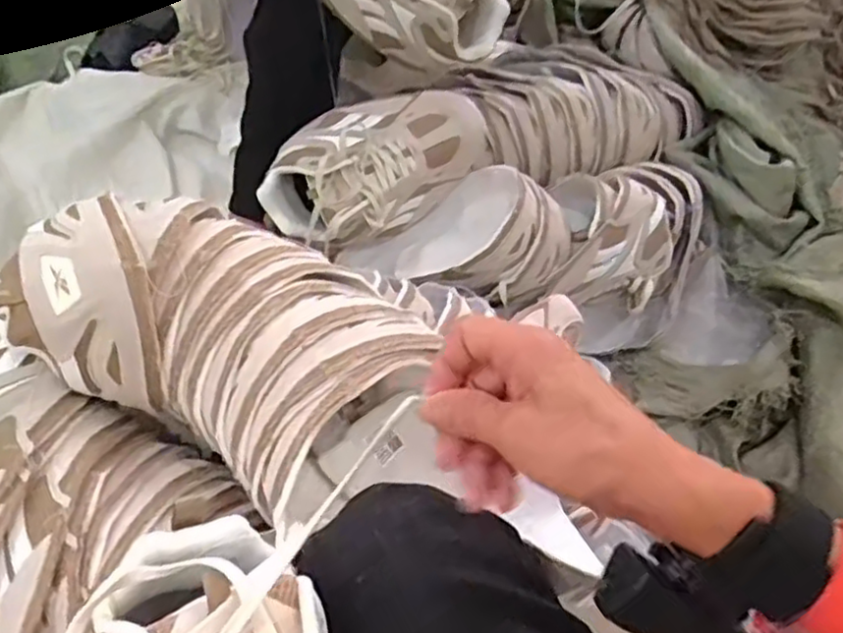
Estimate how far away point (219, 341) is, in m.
0.423
